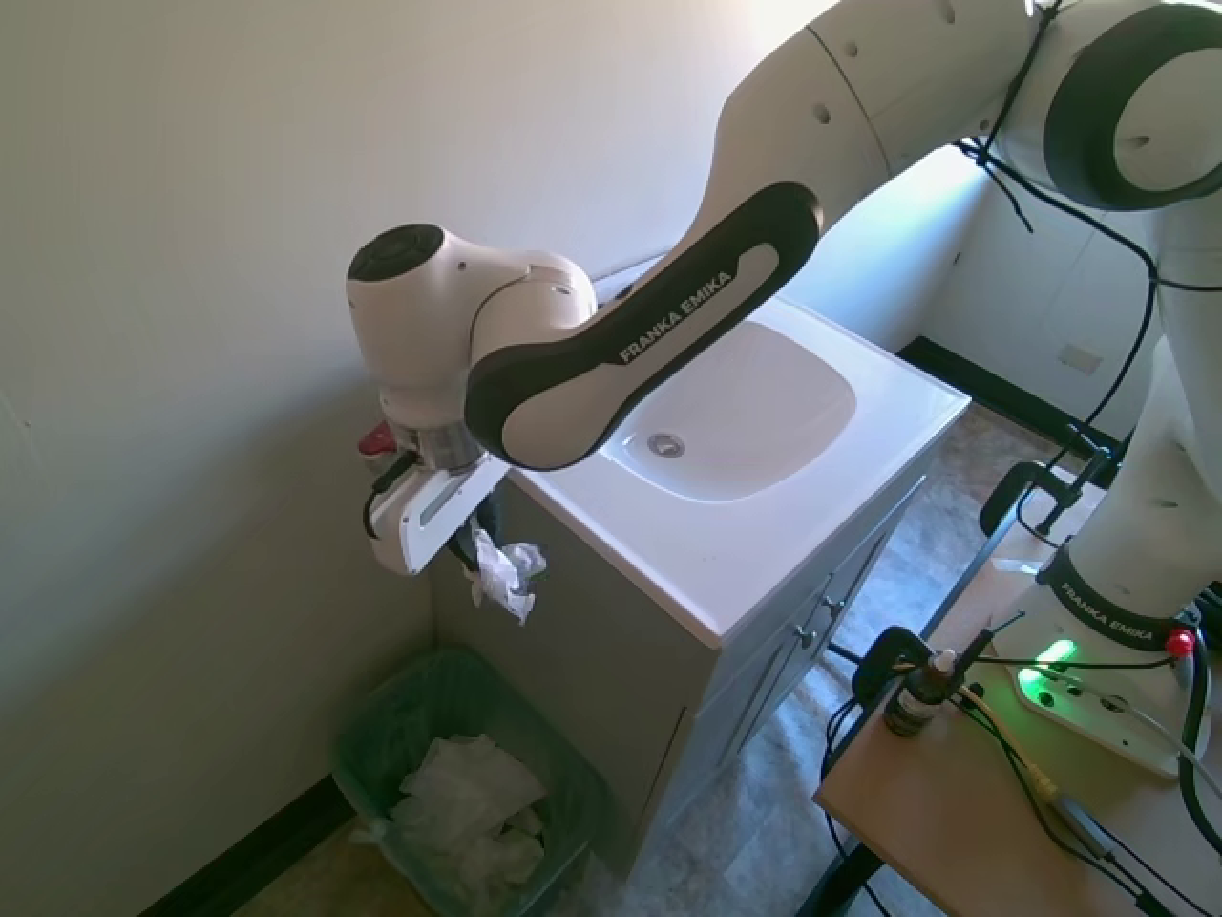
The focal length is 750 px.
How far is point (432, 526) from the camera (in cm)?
62.5
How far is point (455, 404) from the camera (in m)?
0.56
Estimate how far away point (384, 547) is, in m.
0.60
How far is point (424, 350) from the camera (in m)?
0.52
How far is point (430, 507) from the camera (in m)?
0.62
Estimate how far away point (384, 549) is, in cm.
60.6
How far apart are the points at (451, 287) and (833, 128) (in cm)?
26.1
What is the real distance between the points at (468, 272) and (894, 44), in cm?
29.2
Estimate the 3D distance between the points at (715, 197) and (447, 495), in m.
0.33
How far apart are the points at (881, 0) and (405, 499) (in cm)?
45.8
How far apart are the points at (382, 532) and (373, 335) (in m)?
0.16
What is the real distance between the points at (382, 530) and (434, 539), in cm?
5.4
